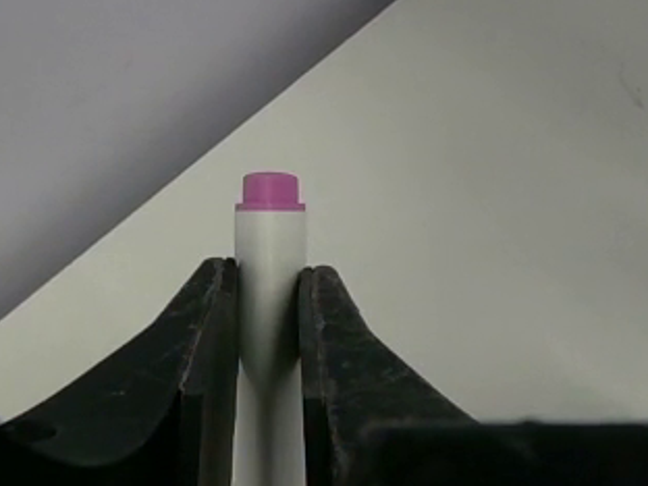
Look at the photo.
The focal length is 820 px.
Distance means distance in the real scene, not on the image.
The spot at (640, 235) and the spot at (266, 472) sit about 10.0 inches from each other.
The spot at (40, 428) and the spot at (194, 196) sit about 12.4 inches from each other.
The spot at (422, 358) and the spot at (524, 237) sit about 2.7 inches from each other.
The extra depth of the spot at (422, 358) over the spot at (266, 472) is 7.6 inches.
